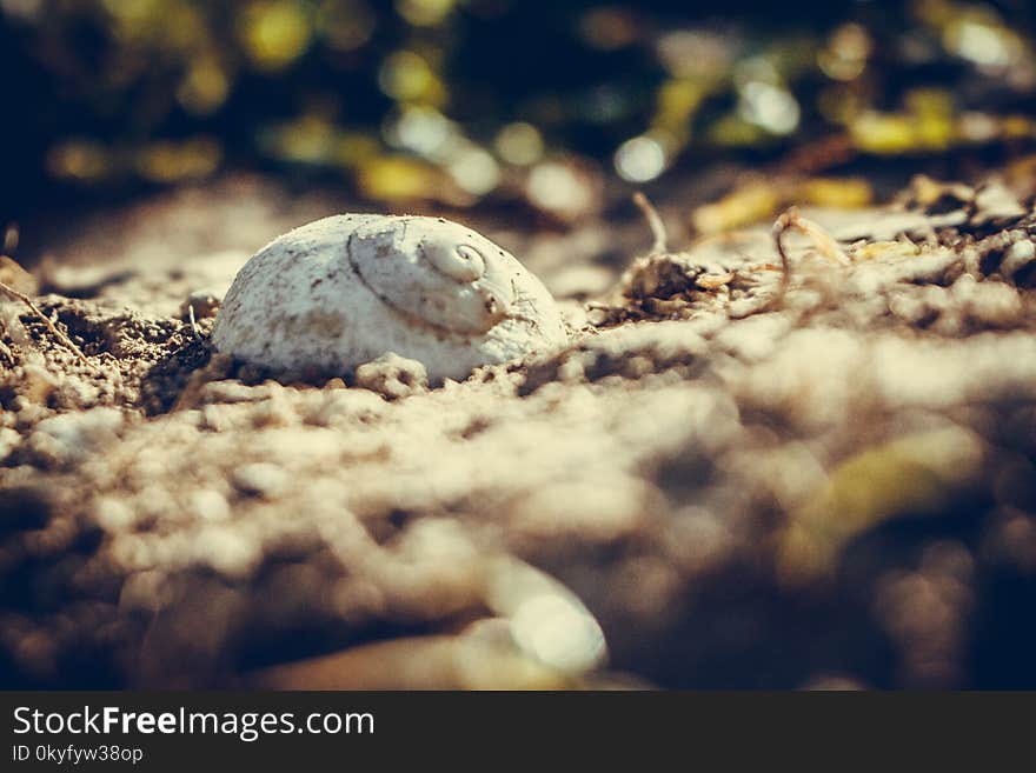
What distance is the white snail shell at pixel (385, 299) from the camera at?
Depth: 4.6in.
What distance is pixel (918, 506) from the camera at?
Depth: 3.7in.
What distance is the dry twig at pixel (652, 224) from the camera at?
Depth: 5.6in.
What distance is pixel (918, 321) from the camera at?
Depth: 4.3in.
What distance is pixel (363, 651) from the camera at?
Depth: 3.6in.
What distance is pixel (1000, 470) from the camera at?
Depth: 3.7in.
